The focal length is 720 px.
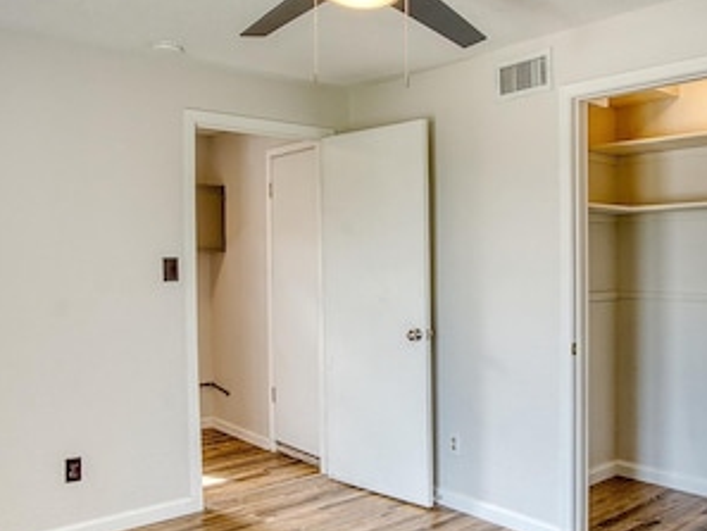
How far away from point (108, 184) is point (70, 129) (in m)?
0.29

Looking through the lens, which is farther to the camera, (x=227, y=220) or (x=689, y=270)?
(x=227, y=220)

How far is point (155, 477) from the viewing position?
3.82 metres

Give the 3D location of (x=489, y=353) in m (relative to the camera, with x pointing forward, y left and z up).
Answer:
(3.58, -0.70, -0.45)

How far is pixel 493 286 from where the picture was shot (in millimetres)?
3534

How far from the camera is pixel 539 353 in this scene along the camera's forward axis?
3.30 metres

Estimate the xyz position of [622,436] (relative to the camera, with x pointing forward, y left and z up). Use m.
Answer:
(4.20, -1.66, -1.05)

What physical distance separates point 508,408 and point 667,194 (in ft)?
5.32

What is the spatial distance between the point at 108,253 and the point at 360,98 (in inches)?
67.4

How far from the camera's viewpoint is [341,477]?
14.2 ft

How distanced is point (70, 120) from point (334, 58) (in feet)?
4.21

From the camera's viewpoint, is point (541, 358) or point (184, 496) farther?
point (184, 496)

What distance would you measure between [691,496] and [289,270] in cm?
285

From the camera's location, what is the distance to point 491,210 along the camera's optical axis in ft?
11.6

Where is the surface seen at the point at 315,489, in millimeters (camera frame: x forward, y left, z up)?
(4232, 200, -1303)

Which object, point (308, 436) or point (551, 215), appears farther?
point (308, 436)

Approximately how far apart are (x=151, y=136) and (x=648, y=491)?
331 cm

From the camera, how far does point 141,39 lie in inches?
138

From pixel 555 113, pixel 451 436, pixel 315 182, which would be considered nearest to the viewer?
pixel 555 113

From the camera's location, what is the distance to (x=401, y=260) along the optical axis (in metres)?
3.90

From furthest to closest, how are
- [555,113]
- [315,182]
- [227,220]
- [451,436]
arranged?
[227,220] > [315,182] > [451,436] > [555,113]

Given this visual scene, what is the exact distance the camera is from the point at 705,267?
3778 millimetres

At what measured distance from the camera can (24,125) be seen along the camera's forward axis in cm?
348
